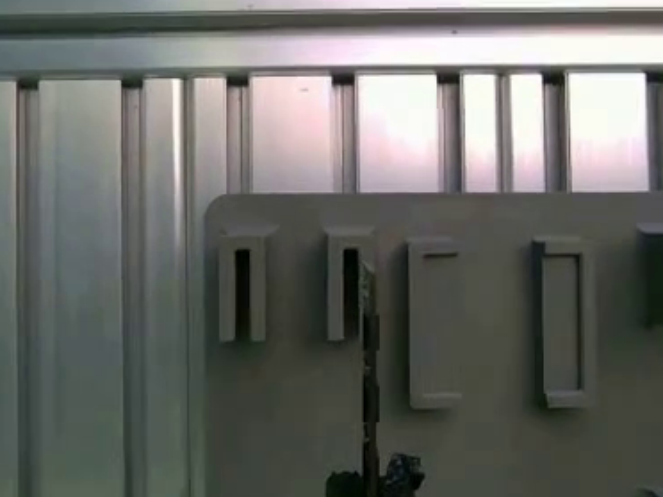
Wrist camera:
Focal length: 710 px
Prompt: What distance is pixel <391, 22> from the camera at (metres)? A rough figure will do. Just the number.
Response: 0.26

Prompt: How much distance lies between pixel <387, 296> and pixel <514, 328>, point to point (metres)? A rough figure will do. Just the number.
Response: 0.05

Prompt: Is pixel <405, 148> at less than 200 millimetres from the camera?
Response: No.

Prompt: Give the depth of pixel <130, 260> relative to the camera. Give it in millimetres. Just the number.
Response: 263

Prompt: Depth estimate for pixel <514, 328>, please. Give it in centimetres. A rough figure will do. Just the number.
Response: 26

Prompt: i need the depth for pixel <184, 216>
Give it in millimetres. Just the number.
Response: 262

